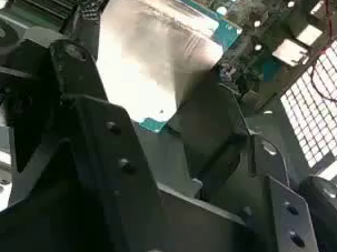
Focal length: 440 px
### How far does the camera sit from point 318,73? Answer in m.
0.33 m

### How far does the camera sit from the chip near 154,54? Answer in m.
0.15 m

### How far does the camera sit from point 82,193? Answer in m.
0.08 m

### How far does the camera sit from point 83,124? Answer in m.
0.08 m

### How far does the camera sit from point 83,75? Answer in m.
0.10 m

